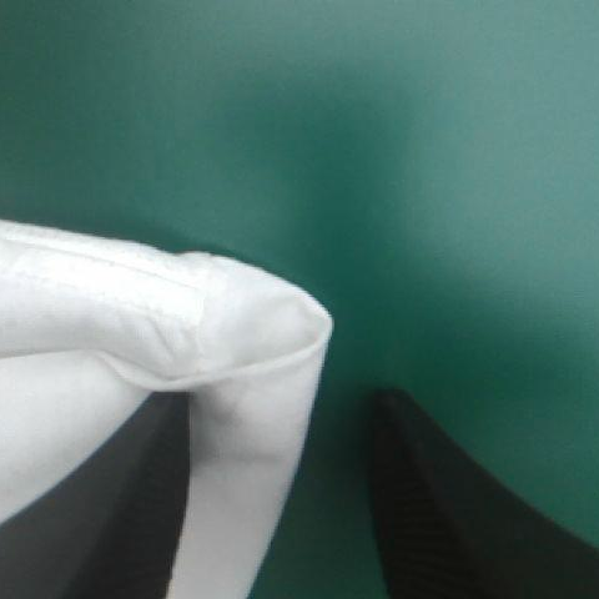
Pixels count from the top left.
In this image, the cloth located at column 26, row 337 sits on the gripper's left.
